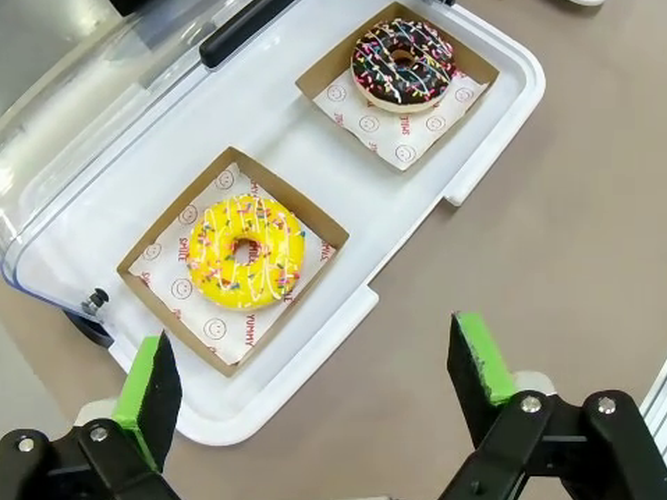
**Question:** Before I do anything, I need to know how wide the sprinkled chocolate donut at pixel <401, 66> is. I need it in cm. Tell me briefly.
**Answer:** roughly 8.9 centimeters

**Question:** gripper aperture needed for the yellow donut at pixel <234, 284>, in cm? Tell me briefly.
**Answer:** Around 8.9 centimeters across.

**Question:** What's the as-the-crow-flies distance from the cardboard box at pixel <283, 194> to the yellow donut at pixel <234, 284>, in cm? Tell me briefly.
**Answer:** They're about 8.7 centimeters apart.

